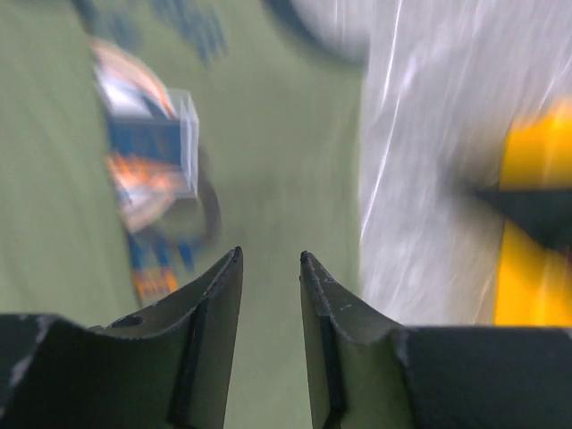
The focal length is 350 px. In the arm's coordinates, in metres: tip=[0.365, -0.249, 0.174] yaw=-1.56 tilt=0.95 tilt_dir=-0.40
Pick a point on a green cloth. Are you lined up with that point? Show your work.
Green cloth: at (277, 103)
Where the gripper would land if it went straight down: (185, 230)
Error right in the picture ≈ 0.078 m
Error up in the picture ≈ 0.113 m
Picture right, in the arm's axes = (cos(yaw), sin(yaw)) = (cos(-1.56), sin(-1.56)) = (0.011, -1.000)
Picture up, in the arm's axes = (-sin(yaw), cos(yaw)) = (1.000, 0.011)
Move = error right × picture right + error up × picture up = 0.078 × (0.011, -1.000) + 0.113 × (1.000, 0.011) = (0.114, -0.077) m
Target = tip + move = (0.365, -0.249) + (0.114, -0.077) = (0.479, -0.326) m
Length of the move = √(0.114² + (-0.077)²) = 0.138 m
Lined up (within 0.02 m)? 0.138 ≥ 0.02, so no
